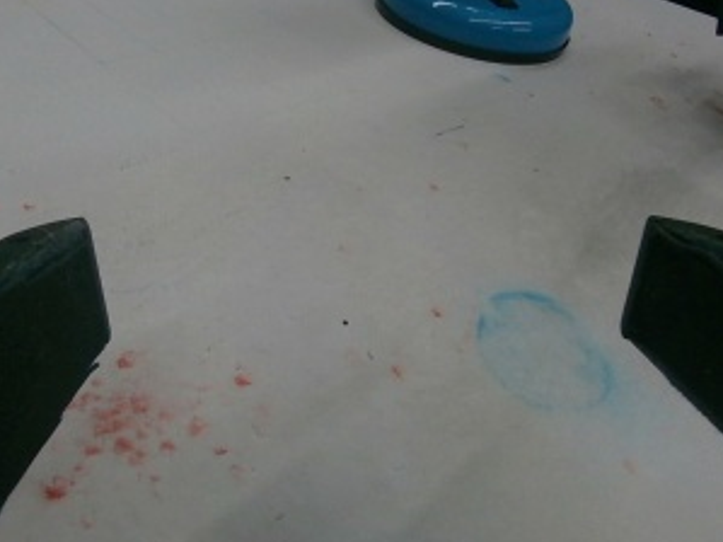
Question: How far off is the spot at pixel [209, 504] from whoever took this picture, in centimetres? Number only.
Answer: 12.3

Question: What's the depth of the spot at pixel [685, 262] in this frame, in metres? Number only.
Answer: 0.072

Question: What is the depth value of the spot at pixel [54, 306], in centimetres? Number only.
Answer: 6.9

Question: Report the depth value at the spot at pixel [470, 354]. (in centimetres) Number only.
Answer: 17.0

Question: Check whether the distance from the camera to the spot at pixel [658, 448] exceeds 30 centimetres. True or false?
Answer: False.

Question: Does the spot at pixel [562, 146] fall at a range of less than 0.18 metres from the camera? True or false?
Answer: False.

